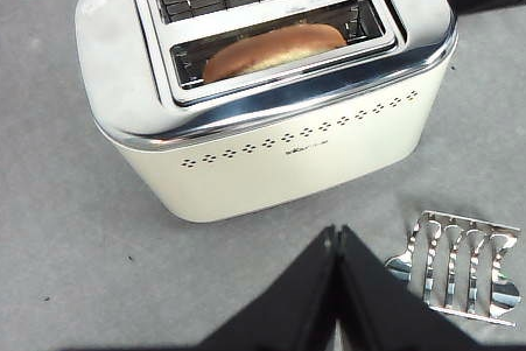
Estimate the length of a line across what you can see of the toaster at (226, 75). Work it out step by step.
True span ~ 24.0 cm
Opposite edges: (93, 116), (449, 7)
Apparent span = sqrt((449 - 93)**2 + (116 - 7)**2) = 372 px
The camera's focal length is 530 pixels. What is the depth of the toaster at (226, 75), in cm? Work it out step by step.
Distance = focal length * true span / apparent span = 530 * 24.0 / 372 = 34.2 cm
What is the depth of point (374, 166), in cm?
46.8
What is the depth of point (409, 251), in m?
0.470
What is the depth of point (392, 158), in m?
0.469
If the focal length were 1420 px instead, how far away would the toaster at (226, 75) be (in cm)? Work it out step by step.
Distance = focal length * true span / apparent span = 1420 * 24.0 / 372 = 91.6 cm
